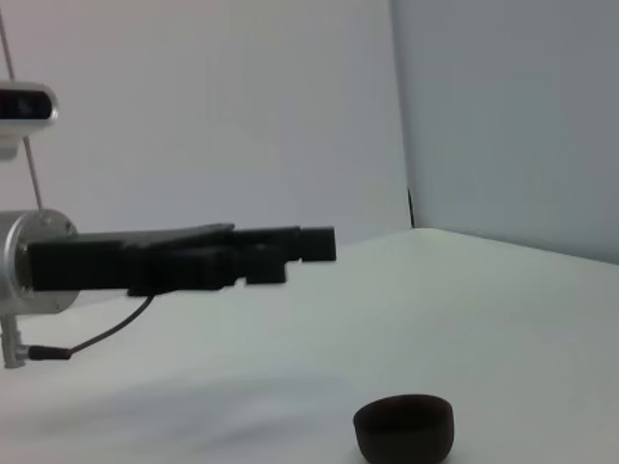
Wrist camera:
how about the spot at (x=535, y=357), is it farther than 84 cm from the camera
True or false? false
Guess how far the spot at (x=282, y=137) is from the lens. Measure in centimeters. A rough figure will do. 95
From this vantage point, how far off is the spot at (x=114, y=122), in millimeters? 870
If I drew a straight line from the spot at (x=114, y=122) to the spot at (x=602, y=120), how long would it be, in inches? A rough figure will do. 18
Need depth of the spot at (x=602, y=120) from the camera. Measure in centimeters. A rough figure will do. 76
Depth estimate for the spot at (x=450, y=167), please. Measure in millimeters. 961
